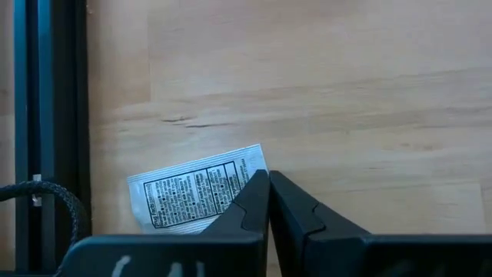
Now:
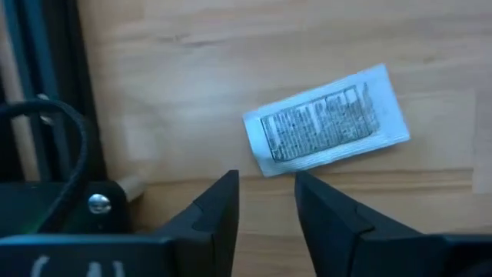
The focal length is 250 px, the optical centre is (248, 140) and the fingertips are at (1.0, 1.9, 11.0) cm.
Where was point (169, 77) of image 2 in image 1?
[169, 157]
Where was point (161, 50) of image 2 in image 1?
[164, 130]
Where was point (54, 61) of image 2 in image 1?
[56, 140]
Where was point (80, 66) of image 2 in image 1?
[81, 144]
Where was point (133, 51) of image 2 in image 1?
[135, 130]
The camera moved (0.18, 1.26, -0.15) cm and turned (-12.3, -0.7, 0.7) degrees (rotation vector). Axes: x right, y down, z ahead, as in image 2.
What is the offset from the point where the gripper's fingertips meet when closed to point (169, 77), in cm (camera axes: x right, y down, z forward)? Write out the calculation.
In image 1: (169, 157)
Lens distortion: small
Without the rotation = (169, 157) rotated by (12.3, 0.7, -0.7) degrees = (172, 104)
Parallax in y = 104 - 77 = 27 px
Pixels from centre = 104 - 140 = -36 px
Depth = (focal length * move down - pixels from centre * move ahead) / parallax = (250 * 1.26 - (-36) * (-0.15)) / 27 = (315 - 5.4) / 27 = 309.6 / 27 = 11.5 cm
Right of the camera = (x - centre x) * depth / focal length = (169 - 248) * 11.5 / 250 = -3.6 cm
Down from the camera = (y - centre y) * depth / focal length = (77 - 140) * 11.5 / 250 = -2.9 cm
Offset = (right, down, depth) - fingertips = (-3.6, -2.9, 11.5) - (1.0, 1.9, 11.0) = (-4.6, -4.8, 0.5) cm
Between the fingers? no
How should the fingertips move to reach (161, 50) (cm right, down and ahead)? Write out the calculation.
In image 1: (164, 130)
Lens distortion: small
Without the rotation = (164, 130) rotated by (12.3, 0.7, -0.7) degrees = (164, 76)
Parallax in y = 76 - 50 = 26 px
Pixels from centre = 76 - 140 = -64 px
Depth = (focal length * move down - pixels from centre * move ahead) / parallax = (250 * 1.26 - (-64) * (-0.15)) / 26 = (315 - 9.6) / 26 = 305.4 / 26 = 11.7 cm
Right of the camera = (x - centre x) * depth / focal length = (161 - 248) * 11.7 / 250 = -4.1 cm
Down from the camera = (y - centre y) * depth / focal length = (50 - 140) * 11.7 / 250 = -4.2 cm
Offset = (right, down, depth) - fingertips = (-4.1, -4.2, 11.7) - (1.0, 1.9, 11.0) = (-5.1, -6.1, 0.7) cm
Between the fingers? no
